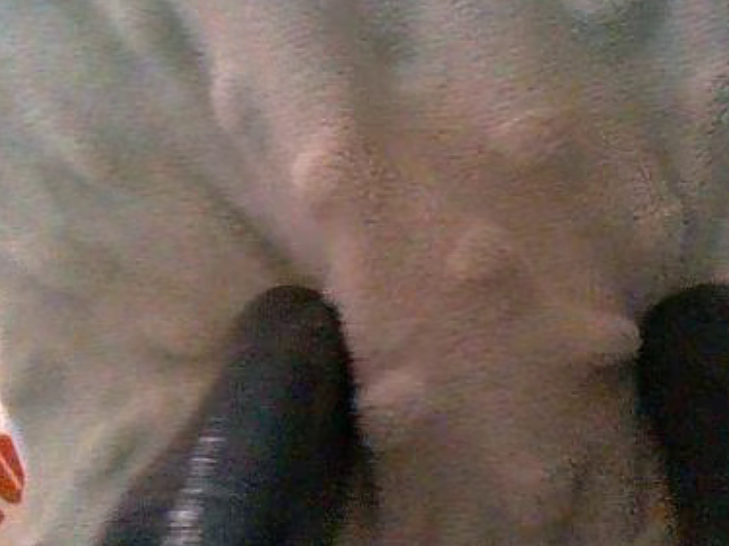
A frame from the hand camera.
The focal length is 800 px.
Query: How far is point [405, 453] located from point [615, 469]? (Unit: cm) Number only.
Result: 2.4
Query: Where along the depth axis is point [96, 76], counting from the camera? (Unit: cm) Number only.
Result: 9.7
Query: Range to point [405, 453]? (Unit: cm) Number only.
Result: 8.6
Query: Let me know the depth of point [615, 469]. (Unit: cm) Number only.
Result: 8.7
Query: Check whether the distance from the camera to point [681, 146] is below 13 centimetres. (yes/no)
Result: yes
